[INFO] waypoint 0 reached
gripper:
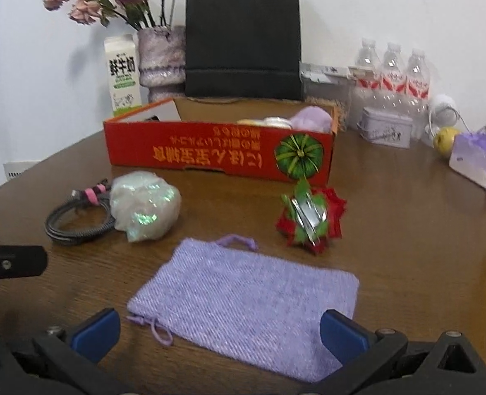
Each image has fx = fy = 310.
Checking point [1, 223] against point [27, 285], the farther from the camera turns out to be point [1, 223].
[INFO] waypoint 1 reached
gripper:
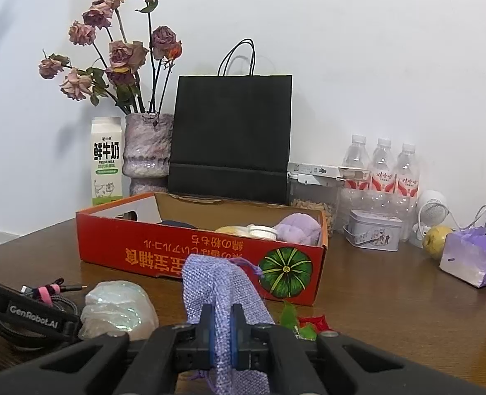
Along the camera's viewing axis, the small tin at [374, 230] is 0.564 m out.
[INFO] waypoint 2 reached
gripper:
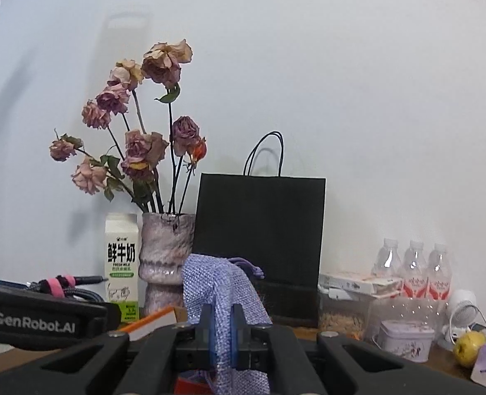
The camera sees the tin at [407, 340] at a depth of 0.463 m.
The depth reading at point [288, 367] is 0.066 m.
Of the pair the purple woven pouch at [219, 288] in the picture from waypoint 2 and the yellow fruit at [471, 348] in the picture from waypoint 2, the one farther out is the yellow fruit.
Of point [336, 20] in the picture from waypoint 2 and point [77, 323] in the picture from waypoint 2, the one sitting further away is point [336, 20] in the picture from waypoint 2.
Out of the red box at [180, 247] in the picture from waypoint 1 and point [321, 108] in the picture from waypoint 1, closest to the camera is the red box at [180, 247] in the picture from waypoint 1.
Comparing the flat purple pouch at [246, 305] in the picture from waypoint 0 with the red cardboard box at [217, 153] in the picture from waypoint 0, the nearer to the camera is the flat purple pouch.
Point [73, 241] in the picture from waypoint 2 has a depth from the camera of 0.812 m.
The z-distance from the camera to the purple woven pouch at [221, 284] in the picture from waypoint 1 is 0.155 m.
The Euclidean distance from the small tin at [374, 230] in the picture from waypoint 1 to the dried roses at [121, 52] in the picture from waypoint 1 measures 0.610 m.
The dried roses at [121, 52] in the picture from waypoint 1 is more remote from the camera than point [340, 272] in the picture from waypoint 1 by 0.105 m.
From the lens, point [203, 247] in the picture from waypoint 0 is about 0.247 m away.
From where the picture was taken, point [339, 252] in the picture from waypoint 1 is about 0.526 m away.
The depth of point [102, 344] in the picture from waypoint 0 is 0.101 m.
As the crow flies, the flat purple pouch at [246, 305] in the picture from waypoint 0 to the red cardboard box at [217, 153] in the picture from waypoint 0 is 0.238 m.
